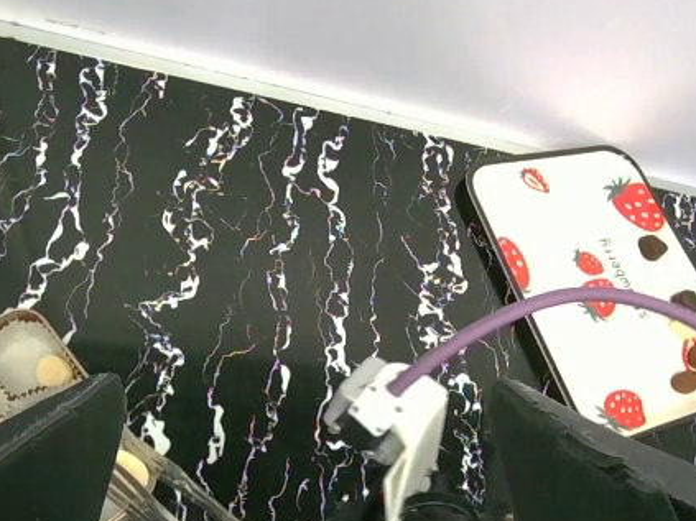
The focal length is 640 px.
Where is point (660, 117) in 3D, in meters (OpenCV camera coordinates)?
(0.383, -0.174, 0.821)

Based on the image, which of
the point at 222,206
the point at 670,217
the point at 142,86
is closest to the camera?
the point at 222,206

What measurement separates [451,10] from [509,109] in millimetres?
166

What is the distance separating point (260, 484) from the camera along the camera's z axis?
1.757 feet

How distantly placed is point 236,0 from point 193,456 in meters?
0.465

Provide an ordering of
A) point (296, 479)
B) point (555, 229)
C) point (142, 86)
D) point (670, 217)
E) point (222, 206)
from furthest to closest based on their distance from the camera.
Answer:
point (670, 217), point (555, 229), point (142, 86), point (222, 206), point (296, 479)

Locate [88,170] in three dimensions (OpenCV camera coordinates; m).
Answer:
(-0.261, -0.090, 0.638)

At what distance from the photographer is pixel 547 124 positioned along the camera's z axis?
0.834m

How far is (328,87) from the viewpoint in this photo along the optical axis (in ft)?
2.555

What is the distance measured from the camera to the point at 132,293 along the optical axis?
58.7 cm

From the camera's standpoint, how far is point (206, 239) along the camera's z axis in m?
0.639

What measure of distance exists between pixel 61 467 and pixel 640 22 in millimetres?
749

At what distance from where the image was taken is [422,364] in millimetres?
299

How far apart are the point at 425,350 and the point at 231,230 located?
232mm

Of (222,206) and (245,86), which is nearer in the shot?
(222,206)

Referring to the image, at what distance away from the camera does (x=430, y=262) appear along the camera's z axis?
70.7cm

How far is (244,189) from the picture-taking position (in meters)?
0.682

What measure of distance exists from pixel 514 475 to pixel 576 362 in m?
0.598

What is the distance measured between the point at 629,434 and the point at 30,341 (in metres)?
0.582

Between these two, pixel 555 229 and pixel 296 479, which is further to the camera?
pixel 555 229

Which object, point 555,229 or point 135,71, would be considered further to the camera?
point 555,229

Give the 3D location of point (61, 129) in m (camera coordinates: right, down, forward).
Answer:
(-0.294, -0.135, 0.653)

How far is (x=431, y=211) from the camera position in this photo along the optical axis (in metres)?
0.744
